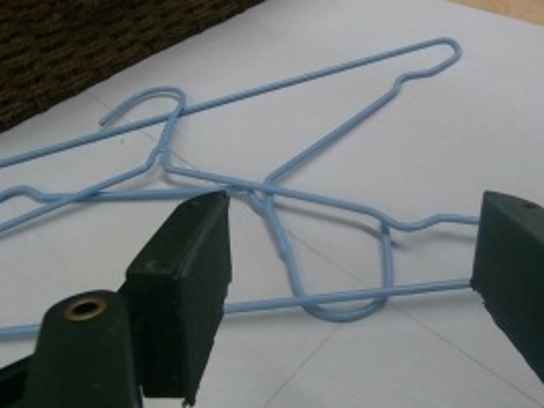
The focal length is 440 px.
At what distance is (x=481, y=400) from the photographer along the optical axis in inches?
6.50

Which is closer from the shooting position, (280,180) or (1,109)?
(280,180)

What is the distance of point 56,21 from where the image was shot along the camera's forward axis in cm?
32.8

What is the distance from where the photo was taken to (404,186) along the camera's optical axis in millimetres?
250

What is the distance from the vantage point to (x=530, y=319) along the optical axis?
0.08 metres

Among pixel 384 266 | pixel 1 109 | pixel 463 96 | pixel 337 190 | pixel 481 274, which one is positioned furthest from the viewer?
pixel 1 109

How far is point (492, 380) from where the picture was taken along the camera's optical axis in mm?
170

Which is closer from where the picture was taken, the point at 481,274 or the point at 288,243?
the point at 481,274

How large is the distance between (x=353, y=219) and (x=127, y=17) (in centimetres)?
25.6

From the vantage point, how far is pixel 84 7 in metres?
0.33

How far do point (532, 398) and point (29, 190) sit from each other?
0.950ft

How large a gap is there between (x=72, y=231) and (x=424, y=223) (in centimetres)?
19.5

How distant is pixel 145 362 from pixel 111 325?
0.01m

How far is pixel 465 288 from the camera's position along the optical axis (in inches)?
7.84

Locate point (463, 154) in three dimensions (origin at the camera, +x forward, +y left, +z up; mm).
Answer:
(261, -118, 31)

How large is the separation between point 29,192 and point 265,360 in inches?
7.38

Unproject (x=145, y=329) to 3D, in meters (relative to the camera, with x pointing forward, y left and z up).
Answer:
(0.073, 0.020, -0.020)

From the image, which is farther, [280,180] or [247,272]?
[280,180]

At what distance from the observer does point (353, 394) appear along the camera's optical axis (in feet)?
0.57

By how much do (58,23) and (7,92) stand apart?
2.40 inches

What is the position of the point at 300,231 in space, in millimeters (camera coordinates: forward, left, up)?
(237, -16, -15)

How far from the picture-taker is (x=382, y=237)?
226 millimetres

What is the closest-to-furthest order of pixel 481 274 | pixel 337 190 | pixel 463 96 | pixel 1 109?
pixel 481 274, pixel 337 190, pixel 463 96, pixel 1 109
